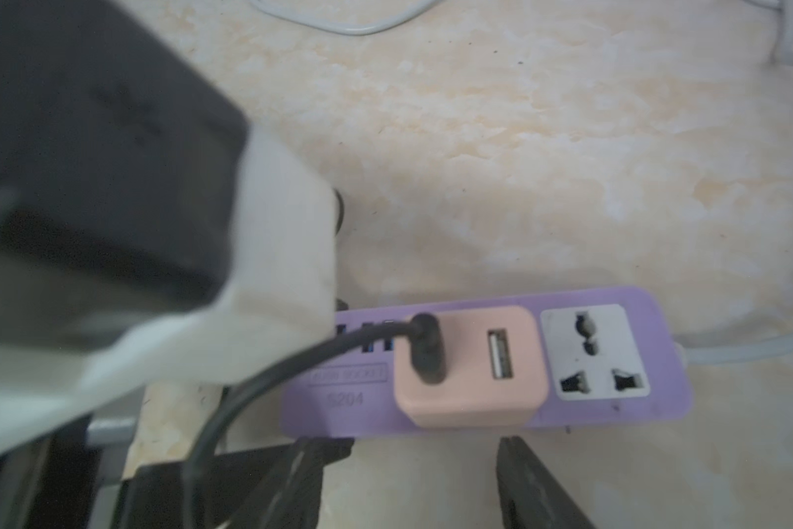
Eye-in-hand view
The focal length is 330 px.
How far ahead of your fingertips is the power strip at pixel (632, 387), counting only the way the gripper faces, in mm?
It's 17 mm.

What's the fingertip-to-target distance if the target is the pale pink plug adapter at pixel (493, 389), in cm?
It measures 3 cm.

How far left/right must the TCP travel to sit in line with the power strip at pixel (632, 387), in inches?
Just about 3 in right.

